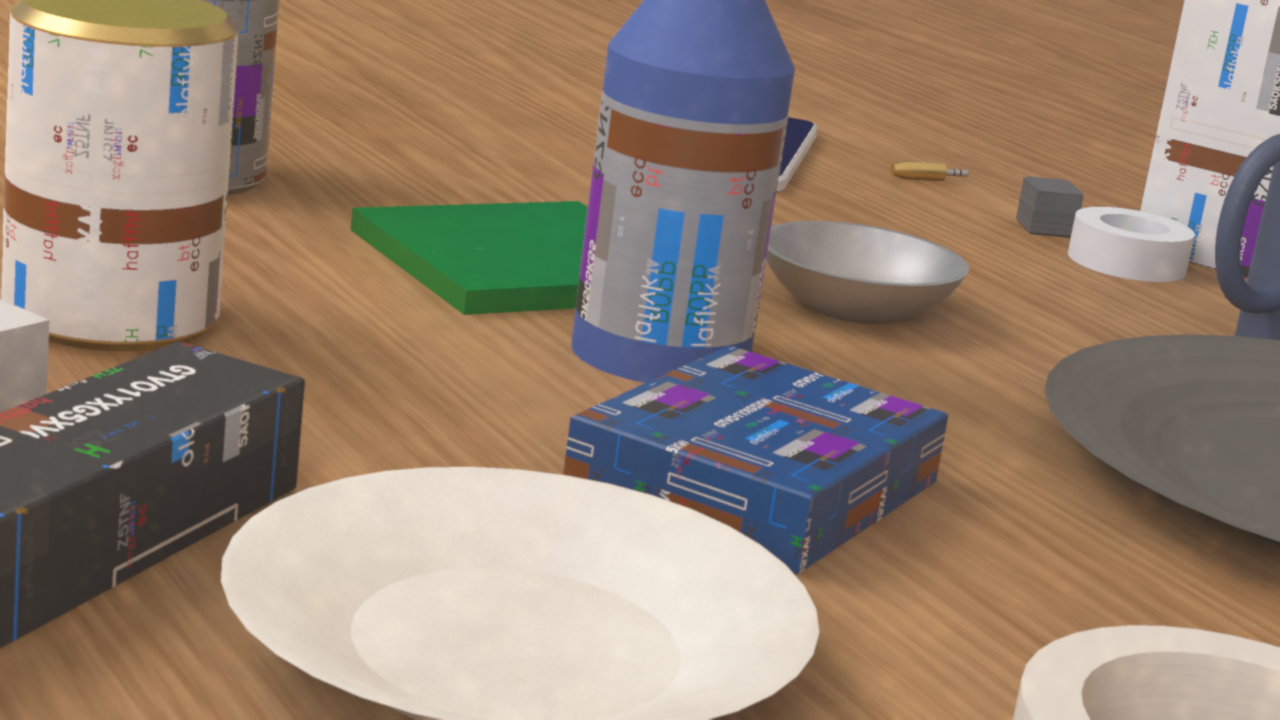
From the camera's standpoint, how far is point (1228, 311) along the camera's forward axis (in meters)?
0.948

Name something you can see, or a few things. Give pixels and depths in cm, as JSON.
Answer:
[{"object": "plate", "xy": [518, 598], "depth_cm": 58.0}]

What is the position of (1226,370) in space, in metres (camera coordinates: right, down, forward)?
(0.222, 0.004, 0.823)

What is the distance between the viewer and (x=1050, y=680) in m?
0.529

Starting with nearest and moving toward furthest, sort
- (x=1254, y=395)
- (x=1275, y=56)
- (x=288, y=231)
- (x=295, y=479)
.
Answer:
(x=295, y=479) → (x=1254, y=395) → (x=288, y=231) → (x=1275, y=56)

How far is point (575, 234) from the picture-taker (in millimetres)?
896

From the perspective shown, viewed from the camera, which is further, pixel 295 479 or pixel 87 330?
pixel 87 330

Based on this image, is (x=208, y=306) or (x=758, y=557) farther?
(x=208, y=306)

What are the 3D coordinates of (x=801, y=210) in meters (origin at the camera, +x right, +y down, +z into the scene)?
(0.076, -0.070, 1.018)

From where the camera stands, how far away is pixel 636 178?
2.446 feet

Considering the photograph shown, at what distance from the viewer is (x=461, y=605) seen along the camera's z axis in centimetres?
57.2

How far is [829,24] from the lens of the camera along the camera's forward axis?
1507mm

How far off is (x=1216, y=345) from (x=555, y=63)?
1.752 ft

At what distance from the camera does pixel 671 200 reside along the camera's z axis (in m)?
0.743

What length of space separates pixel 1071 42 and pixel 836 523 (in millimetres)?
998

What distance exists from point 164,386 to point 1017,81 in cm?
89.4

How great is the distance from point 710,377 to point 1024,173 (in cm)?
49.3

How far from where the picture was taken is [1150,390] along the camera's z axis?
0.794 meters
